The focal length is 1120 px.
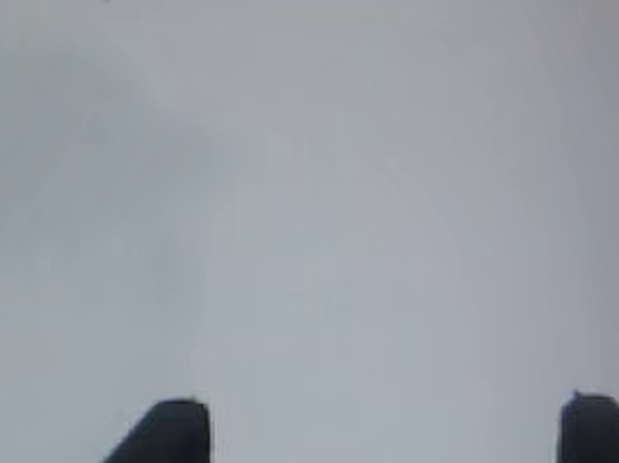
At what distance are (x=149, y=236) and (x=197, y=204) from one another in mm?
20

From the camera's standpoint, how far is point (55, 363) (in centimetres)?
38.6

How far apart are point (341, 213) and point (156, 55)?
0.084 metres

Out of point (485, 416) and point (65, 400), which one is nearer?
point (485, 416)

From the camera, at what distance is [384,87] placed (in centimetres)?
36.6

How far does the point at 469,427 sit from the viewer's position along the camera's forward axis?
1.166 ft

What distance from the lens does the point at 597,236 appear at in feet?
1.147

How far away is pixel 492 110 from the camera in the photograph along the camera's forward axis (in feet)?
1.176

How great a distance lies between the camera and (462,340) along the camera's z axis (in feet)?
1.172

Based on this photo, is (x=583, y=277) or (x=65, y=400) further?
(x=65, y=400)

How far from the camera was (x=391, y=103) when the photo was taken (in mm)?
365

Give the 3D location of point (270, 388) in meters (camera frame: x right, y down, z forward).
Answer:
(-0.013, 0.051, 0.370)

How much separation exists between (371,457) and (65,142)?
14.8 centimetres

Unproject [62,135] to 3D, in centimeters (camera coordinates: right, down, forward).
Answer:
(-8.4, -3.3, 38.9)

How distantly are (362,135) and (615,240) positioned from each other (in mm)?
88

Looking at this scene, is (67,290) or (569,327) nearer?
(569,327)

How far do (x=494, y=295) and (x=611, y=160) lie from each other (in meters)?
0.056

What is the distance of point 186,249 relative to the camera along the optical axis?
0.378m

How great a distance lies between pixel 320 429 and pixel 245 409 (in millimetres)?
26

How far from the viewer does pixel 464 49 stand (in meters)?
0.361

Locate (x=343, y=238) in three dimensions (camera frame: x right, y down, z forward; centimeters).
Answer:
(1.1, 0.2, 36.7)
